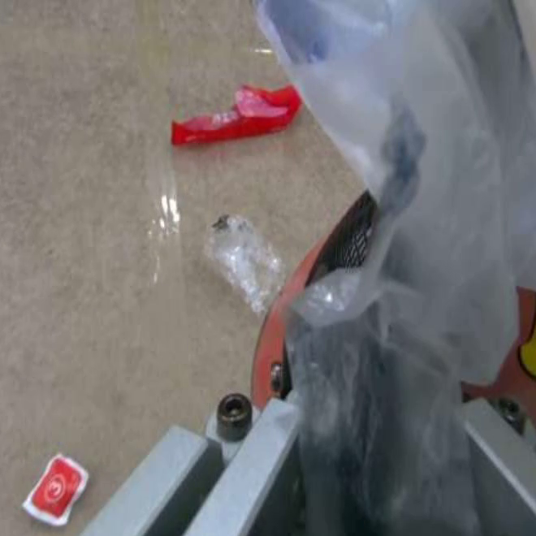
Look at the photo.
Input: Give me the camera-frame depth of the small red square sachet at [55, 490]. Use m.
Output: 0.405
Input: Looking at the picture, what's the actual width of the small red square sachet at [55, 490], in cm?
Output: 4.1
